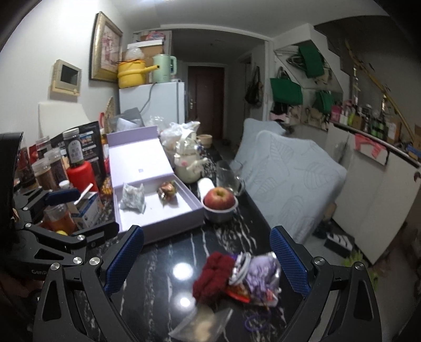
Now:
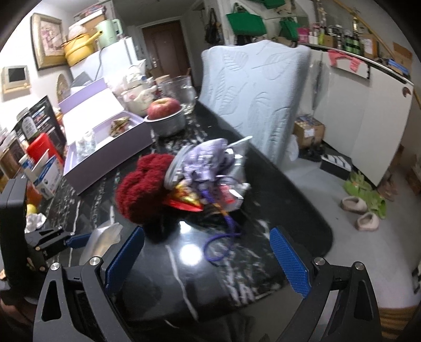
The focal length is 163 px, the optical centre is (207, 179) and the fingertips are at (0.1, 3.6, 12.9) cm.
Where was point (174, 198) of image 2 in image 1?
[232, 290]
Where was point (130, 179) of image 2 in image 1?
[208, 276]
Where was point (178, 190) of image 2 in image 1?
[236, 286]
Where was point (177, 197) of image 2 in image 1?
[234, 290]
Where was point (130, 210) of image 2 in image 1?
[205, 299]
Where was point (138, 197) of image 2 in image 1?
[215, 292]
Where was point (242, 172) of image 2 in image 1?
[279, 280]
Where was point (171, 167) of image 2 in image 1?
[239, 274]
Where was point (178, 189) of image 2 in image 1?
[236, 286]
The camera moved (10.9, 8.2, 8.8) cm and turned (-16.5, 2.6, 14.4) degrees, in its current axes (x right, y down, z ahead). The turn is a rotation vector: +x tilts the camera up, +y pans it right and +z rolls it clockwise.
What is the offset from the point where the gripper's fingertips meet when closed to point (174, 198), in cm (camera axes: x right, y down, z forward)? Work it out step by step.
In image 1: (232, 290)
Lens distortion: too large to triangulate
Depth by eye ~ 19.2 cm
Right of the camera = (x - centre x) * depth / focal length = (174 - 207) * 19.2 / 163 = -3.9 cm
Down from the camera = (y - centre y) * depth / focal length = (198 - 179) * 19.2 / 163 = 2.2 cm
From the fingertips = (right, down, depth) - fingertips = (-3.9, 2.2, 19.2) - (0.1, 3.6, 12.9) = (-4.0, -1.4, 6.3) cm
Between the fingers? no
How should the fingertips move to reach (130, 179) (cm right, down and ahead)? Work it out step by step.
In image 1: (208, 276)
Lens distortion: too large to triangulate
Depth by eye ~ 17.4 cm
Right of the camera ~ -8.9 cm
Down from the camera ~ 0.0 cm
From the fingertips = (right, down, depth) - fingertips = (-8.9, 0.0, 17.4) - (0.1, 3.6, 12.9) = (-9.0, -3.6, 4.5) cm
Between the fingers? no
